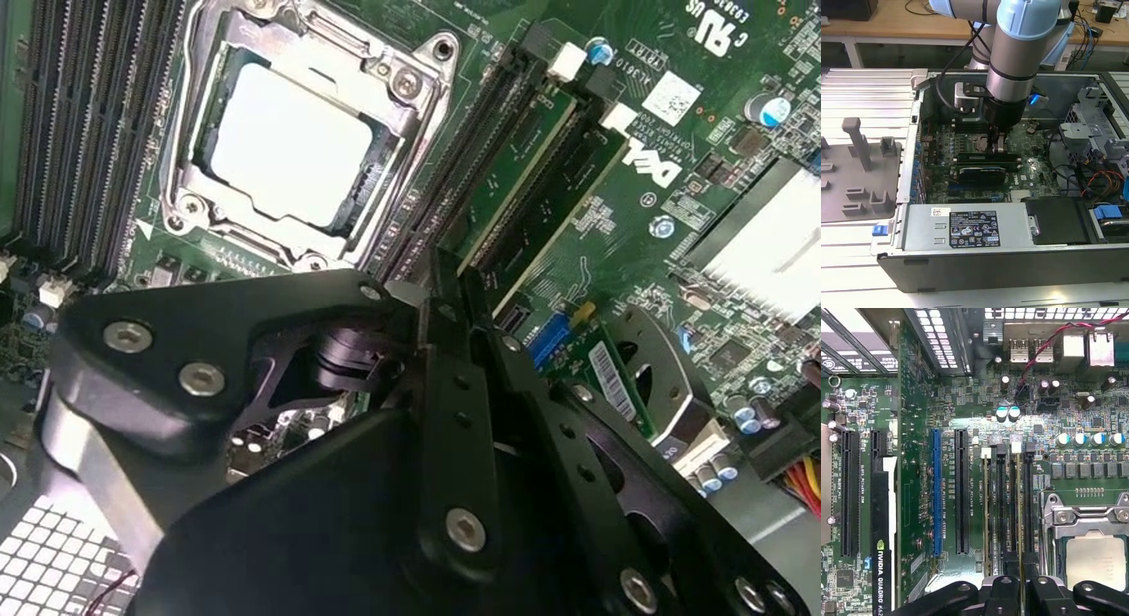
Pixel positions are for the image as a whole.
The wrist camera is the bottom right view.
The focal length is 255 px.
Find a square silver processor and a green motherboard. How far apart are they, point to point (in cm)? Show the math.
Square silver processor: pixel (1096, 555), depth ≈ 18.2 cm
Green motherboard: pixel (1100, 446), depth ≈ 19.3 cm
Offset across the image ≈ 8.0 cm
Depth offset = 19.3 - 18.2 = 1.1 cm
Total distance = sqrt(offset across the image^2 + depth offset^2) = sqrt(8.0^2 + 1.1^2) = 8.1 cm
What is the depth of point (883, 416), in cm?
19.1
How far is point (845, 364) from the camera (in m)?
0.175
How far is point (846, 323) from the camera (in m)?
0.130
